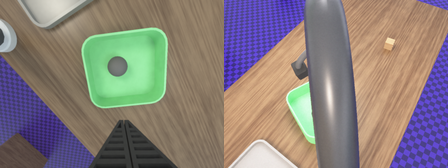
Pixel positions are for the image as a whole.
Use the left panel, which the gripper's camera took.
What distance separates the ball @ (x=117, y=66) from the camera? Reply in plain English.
About 24.1 cm from the camera.
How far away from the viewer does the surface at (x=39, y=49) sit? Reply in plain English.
Somewhere near 28.7 cm.
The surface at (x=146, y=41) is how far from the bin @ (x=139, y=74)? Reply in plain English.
Just about 9.7 cm.
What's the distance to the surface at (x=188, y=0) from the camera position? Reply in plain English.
I'd say 25.0 cm.
